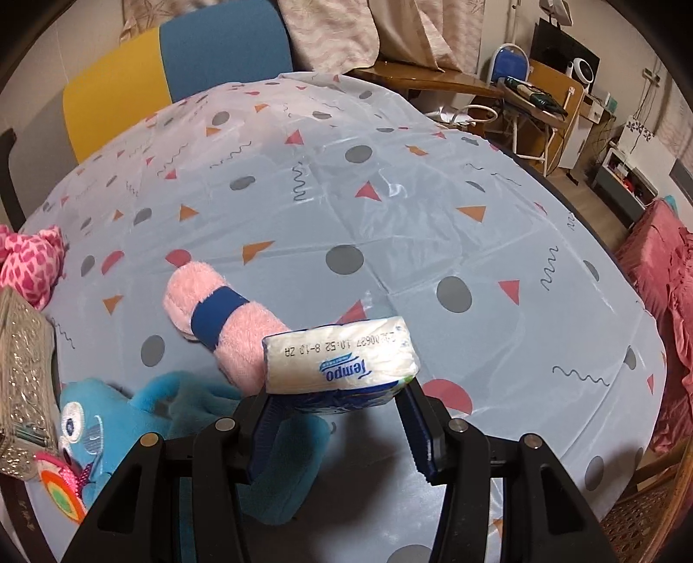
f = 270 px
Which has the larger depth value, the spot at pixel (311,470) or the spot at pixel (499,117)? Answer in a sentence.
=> Comparing how far the spot at pixel (311,470) and the spot at pixel (499,117) are from the camera, the farther is the spot at pixel (499,117).
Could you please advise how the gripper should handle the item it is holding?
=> Please hold it with a light, steady grip so that the soft pack isn't crushed or torn.
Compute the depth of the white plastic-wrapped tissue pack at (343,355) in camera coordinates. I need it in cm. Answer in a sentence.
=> Looking through the camera, the white plastic-wrapped tissue pack at (343,355) is about 9.1 centimeters away.
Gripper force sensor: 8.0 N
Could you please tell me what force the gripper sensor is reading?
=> The gripper force sensor is reading 8.0 N.
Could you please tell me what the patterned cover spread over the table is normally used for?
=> Protecting and decorating the table
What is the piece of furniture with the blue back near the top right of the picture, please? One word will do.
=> Chair
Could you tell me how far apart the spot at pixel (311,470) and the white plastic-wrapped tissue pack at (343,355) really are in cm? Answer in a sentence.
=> The real-world distance between the spot at pixel (311,470) and the white plastic-wrapped tissue pack at (343,355) is approximately 6.5 centimeters.
